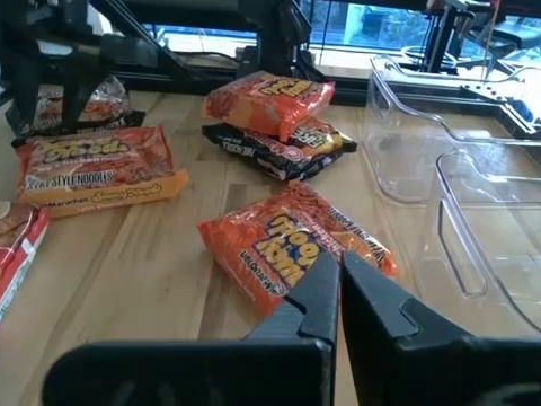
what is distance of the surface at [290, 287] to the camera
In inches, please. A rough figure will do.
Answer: Around 10 inches
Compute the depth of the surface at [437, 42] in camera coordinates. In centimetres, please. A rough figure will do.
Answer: Around 250 centimetres
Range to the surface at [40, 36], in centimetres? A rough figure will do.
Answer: Around 36 centimetres
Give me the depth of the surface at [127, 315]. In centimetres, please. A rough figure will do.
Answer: Around 27 centimetres
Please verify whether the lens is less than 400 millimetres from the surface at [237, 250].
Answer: Yes
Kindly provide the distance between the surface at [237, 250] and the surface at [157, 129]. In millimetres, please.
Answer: Around 200 millimetres
